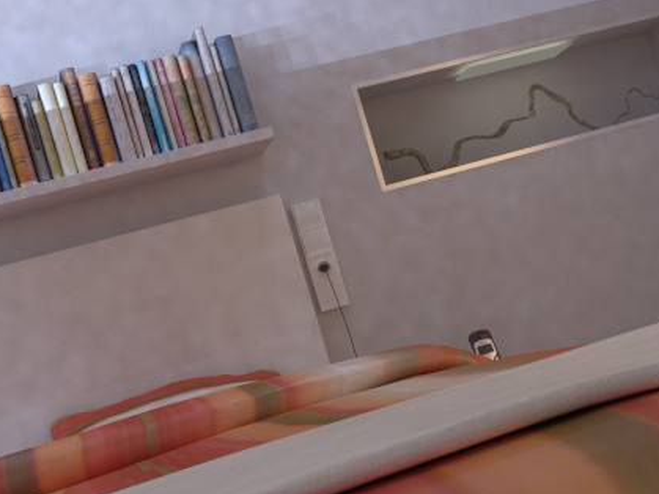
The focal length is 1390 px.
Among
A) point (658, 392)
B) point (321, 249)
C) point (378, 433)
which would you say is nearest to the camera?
point (658, 392)

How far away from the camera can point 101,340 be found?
3.45 metres

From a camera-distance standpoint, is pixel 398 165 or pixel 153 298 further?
pixel 398 165

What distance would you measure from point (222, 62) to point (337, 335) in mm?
759

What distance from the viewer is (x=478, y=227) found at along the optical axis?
376 centimetres

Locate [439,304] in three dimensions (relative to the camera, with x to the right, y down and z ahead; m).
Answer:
(0.29, 0.15, 3.71)

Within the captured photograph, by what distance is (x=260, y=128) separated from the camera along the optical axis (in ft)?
12.1

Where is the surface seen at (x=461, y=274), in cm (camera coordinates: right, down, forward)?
(36, 7, 374)

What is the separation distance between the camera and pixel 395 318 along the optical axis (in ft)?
12.1

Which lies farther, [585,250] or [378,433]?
[585,250]

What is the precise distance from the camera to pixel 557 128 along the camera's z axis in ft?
13.6

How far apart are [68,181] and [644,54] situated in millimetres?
1853

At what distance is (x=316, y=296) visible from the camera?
365cm

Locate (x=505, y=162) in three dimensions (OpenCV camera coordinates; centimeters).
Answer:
(48, -23, 380)

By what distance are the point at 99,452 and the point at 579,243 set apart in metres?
1.79

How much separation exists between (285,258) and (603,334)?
91 cm

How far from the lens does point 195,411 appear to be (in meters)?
2.48

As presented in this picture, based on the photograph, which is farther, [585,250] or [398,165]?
[398,165]

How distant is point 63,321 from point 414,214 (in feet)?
3.10

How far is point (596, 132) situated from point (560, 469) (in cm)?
321

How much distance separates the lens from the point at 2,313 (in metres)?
3.42

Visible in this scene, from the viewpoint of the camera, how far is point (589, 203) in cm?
382

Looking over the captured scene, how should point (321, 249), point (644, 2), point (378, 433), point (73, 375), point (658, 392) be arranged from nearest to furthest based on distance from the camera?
point (658, 392) < point (378, 433) < point (73, 375) < point (321, 249) < point (644, 2)
